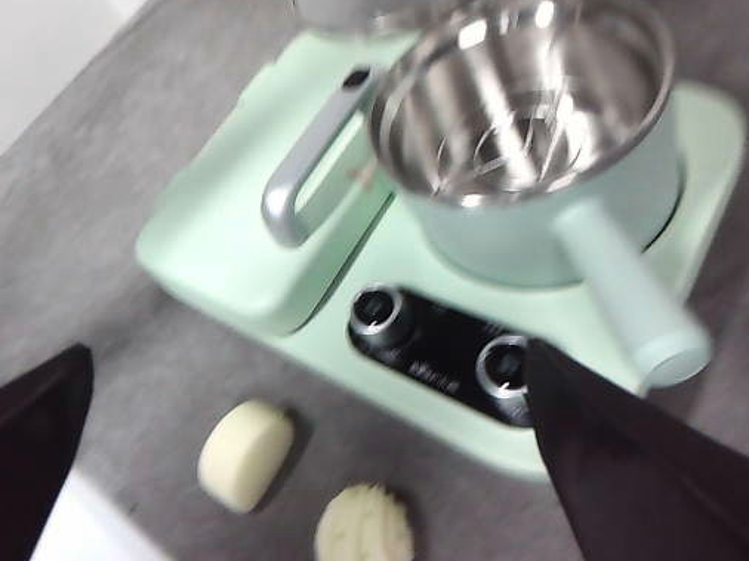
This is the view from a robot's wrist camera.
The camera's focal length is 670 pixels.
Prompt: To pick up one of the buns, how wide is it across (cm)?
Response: about 5.1 centimeters

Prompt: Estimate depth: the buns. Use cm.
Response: about 41.0 centimeters

